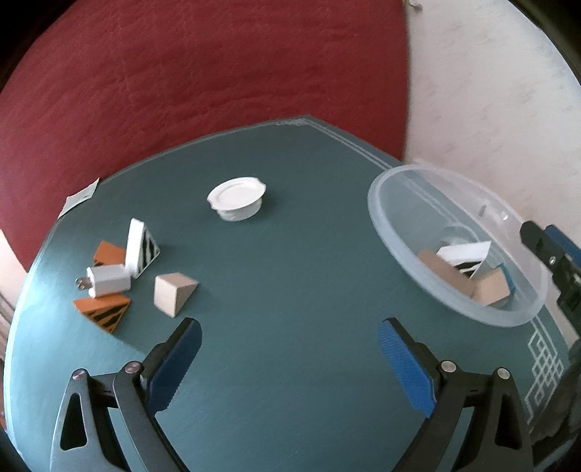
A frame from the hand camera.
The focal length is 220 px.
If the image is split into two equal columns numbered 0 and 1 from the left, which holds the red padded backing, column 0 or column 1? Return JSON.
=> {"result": "column 0"}
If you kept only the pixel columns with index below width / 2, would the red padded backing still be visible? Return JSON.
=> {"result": "yes"}
